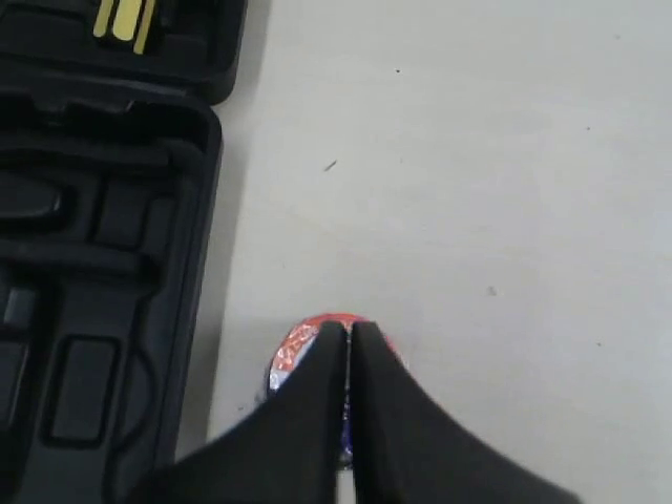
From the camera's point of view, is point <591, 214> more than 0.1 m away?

yep

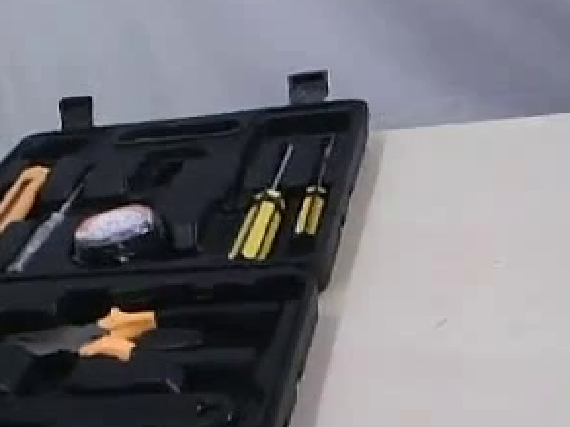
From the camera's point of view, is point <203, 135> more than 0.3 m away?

yep

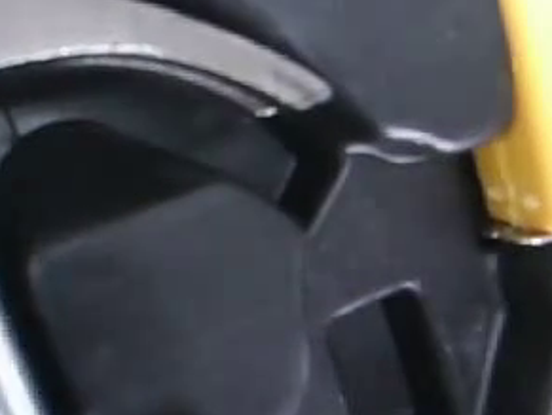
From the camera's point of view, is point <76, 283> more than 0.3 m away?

nope

